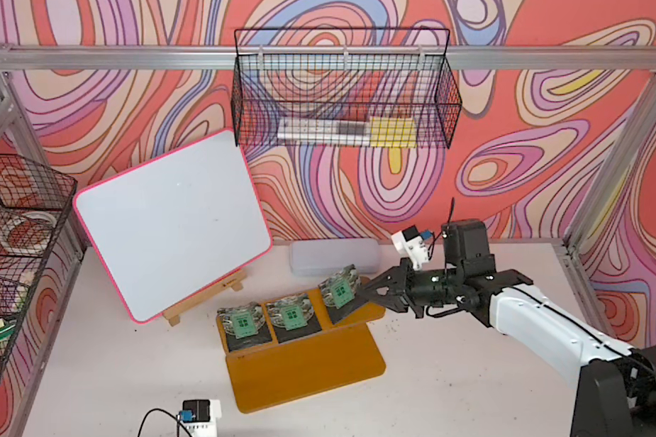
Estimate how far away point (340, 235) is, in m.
1.249
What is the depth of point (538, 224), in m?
1.246
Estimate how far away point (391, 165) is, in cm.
111.7
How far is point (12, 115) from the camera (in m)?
0.961
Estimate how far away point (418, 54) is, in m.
0.888
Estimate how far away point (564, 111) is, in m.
1.018
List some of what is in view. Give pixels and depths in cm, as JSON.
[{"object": "yellow sticky notes block", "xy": [402, 129], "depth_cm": 92.9}, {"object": "tape roll in basket", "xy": [47, 218], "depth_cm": 89.2}, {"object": "wooden whiteboard easel stand", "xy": [234, 281], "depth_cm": 110.0}]
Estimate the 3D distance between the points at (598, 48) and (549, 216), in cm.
39.7
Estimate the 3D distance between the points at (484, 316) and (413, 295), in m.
0.136
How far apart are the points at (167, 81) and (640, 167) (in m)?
0.931
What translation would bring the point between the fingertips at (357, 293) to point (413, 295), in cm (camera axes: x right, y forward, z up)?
8.0, -7.0, -0.3
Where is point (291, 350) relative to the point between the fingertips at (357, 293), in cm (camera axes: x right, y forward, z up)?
-11.2, 1.0, -9.7
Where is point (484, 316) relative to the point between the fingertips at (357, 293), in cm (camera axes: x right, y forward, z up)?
15.3, -18.1, -3.1
